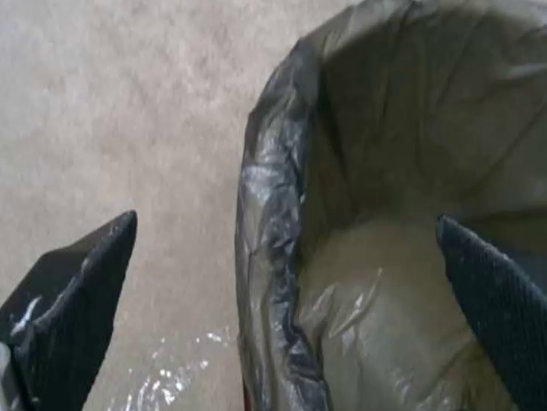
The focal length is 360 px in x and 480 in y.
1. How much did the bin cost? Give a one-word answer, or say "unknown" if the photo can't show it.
Unknown
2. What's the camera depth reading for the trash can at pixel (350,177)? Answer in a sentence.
It's about 29.3cm away.
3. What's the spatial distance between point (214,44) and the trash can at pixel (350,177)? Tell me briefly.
approx 32.4cm
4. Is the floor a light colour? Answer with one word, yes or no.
Yes
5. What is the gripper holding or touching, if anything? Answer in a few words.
Nothing, its fingers are open
